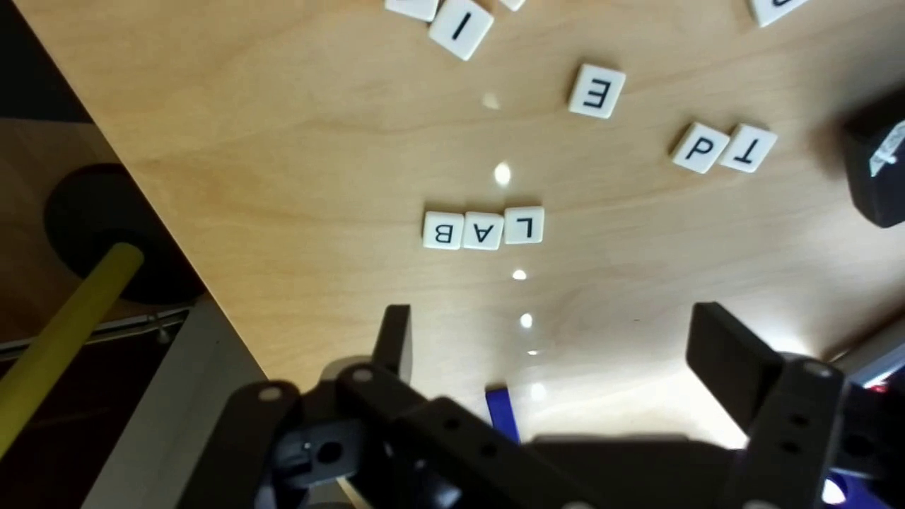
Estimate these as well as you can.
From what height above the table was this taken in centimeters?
20.9 cm
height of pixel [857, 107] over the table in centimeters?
0.0 cm
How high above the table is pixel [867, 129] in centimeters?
1.9 cm
